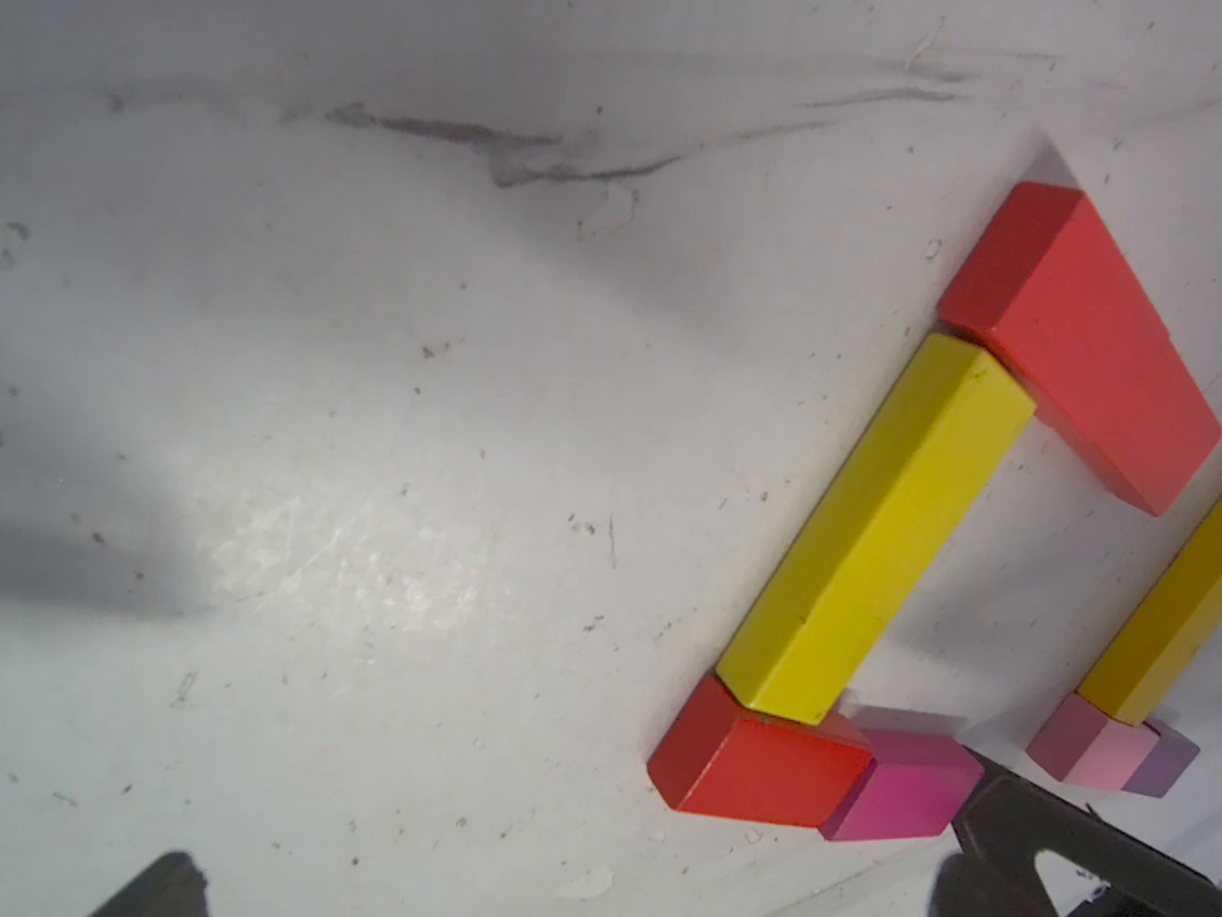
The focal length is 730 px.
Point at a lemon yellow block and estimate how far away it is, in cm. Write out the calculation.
Location: (950, 421)
Edges: (756, 710), (992, 357)
Size in pixels = √((992 − 756)² + (710 − 357)²) = 425 px
Real size ≈ 8.9 cm
Depth = focal length × real size / size in pixels = 730 × 8.9 / 425 = 15.3 cm
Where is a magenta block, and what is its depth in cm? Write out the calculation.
Location: (921, 777)
Edges: (897, 838), (907, 733)
Size in pixels = √((907 − 897)² + (838 − 733)²) = 105 px
Real size ≈ 3.2 cm
Depth = focal length × real size / size in pixels = 730 × 3.2 / 105 = 22.2 cm
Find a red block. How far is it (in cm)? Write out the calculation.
Location: (1043, 295)
Edges: (1038, 402), (1145, 294)
Size in pixels = √((1145 − 1038)² + (402 − 294)²) = 152 px
Real size ≈ 3.3 cm
Depth = focal length × real size / size in pixels = 730 × 3.3 / 152 = 15.8 cm
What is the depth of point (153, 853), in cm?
13.5
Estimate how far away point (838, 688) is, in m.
0.18
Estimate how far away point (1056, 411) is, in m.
0.17
